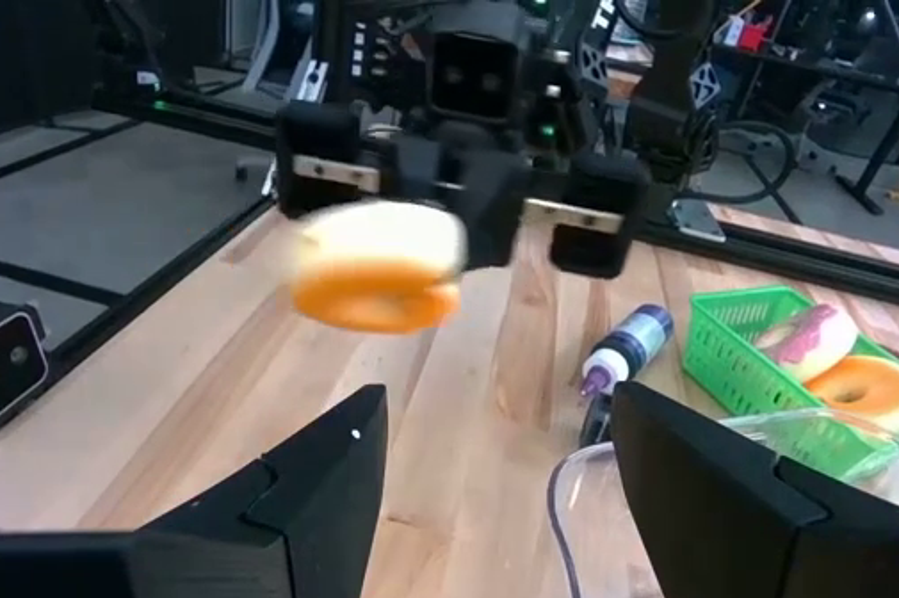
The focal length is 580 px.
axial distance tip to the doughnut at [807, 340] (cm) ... 23.9
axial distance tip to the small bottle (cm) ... 27.0
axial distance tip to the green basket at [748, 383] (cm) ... 24.1
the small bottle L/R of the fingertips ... right
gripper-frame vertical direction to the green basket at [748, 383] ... down
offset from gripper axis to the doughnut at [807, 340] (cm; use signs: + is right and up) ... 20.9, -8.8
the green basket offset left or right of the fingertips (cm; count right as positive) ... 17.9
